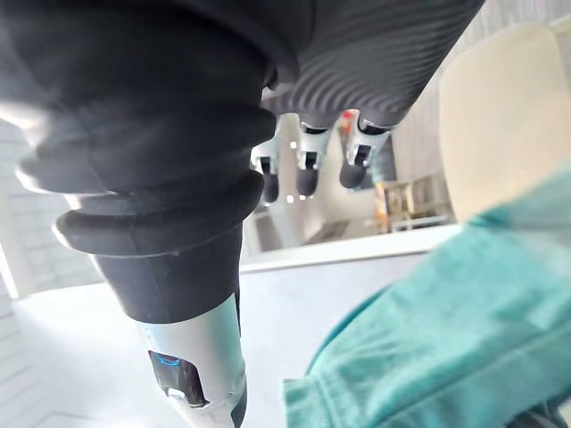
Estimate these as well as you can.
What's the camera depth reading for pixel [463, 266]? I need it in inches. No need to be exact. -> 5 inches
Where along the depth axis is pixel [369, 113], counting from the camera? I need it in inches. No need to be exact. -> 4 inches
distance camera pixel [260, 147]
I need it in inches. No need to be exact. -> 7 inches
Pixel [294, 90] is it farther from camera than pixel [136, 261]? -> yes
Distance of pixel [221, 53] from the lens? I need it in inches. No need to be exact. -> 2 inches
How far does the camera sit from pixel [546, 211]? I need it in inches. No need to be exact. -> 5 inches
